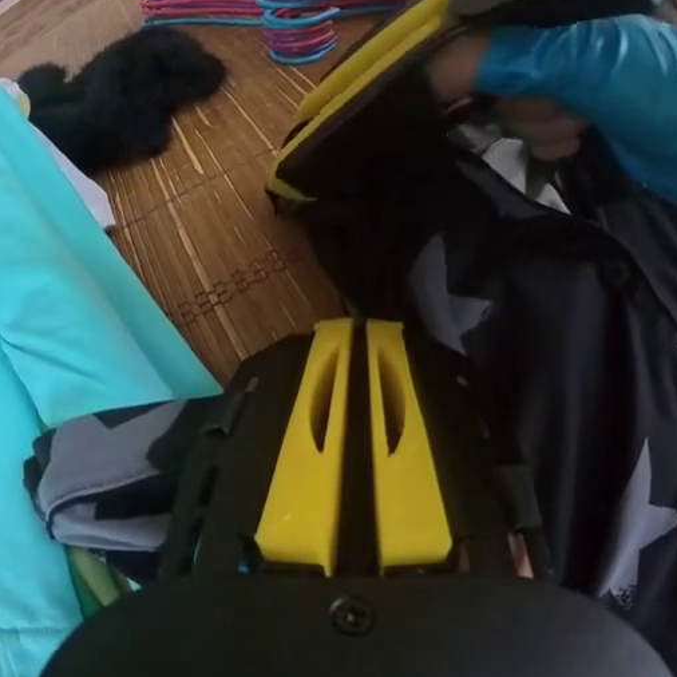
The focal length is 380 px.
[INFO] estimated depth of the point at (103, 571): 13.9 centimetres
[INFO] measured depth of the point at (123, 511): 12.0 centimetres
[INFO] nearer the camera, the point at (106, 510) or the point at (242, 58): the point at (106, 510)
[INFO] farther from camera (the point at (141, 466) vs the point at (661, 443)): the point at (661, 443)
